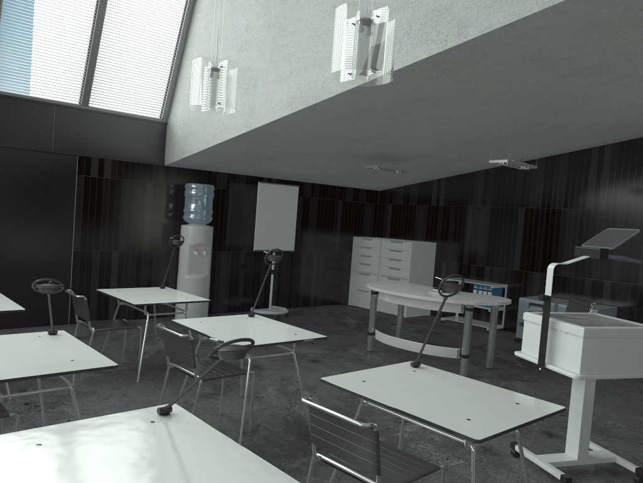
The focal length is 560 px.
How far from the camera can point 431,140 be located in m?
6.41

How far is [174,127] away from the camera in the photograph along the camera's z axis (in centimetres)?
699

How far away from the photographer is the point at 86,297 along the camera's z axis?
666 cm

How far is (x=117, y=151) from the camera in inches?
266

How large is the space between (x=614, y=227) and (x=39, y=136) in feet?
22.4

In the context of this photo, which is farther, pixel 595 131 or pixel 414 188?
pixel 414 188

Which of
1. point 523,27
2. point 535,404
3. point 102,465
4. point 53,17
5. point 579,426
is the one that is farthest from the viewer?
point 53,17

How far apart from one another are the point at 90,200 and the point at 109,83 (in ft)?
4.61

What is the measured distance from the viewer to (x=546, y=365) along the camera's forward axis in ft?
10.6

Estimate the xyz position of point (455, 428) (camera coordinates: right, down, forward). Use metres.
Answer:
(0.52, 0.73, 2.17)

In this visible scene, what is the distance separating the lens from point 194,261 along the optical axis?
709cm

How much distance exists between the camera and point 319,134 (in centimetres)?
596

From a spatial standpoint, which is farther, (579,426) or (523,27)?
(523,27)

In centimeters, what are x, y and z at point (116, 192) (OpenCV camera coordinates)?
(-250, -60, 678)

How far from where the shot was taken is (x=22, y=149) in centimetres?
608

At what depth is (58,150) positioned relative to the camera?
20.7 ft

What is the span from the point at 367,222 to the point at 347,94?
505 centimetres

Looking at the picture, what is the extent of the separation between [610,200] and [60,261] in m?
6.64

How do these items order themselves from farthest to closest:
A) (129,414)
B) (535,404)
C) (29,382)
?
(29,382) → (535,404) → (129,414)

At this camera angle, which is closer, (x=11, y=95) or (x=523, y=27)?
(x=523, y=27)

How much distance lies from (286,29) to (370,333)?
325 cm

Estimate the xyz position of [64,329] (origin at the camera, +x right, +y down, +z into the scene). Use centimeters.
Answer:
(-291, 99, 632)

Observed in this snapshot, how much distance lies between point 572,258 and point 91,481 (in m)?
6.85
